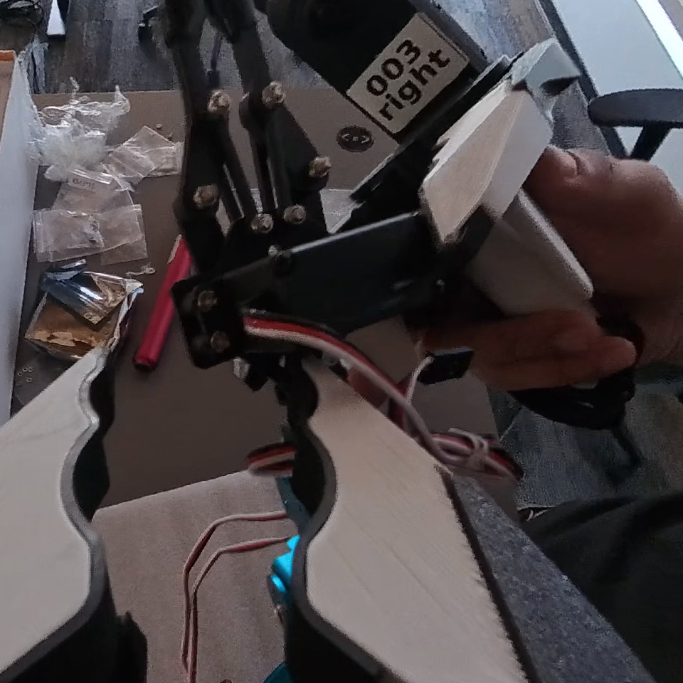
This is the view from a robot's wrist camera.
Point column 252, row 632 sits 0.337 metres from the camera.
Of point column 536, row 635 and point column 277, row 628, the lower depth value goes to point column 536, row 635.
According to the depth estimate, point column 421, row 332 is 0.236 metres from the camera.
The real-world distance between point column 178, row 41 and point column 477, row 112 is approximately 0.087 metres.
